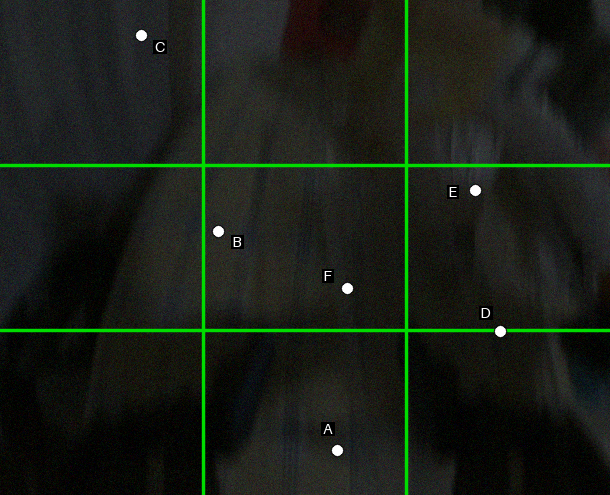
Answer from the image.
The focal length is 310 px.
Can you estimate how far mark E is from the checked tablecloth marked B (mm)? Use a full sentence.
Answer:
The actual distance between the checked tablecloth marked B and mark E is close to 139 mm.
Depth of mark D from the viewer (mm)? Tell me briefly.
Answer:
The camera is separated from mark D by 154 mm.
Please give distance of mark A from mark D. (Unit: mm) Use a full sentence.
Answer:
The distance from mark A to mark D is 117 mm.
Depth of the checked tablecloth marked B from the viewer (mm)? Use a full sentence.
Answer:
In this image, the depth of the checked tablecloth marked B is roughly 157 mm.
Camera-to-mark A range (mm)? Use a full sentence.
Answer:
Judging by eye, mark A is 111 mm from the camera.
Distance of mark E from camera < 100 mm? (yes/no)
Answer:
no
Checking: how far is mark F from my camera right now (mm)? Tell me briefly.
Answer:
Mark F appears at a camera distance of 152 mm.
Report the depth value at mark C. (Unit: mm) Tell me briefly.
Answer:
From the lens, mark C is about 193 mm away.
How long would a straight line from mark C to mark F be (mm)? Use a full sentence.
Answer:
In the real scene, mark C and mark F are separated by 263 mm, point to point.
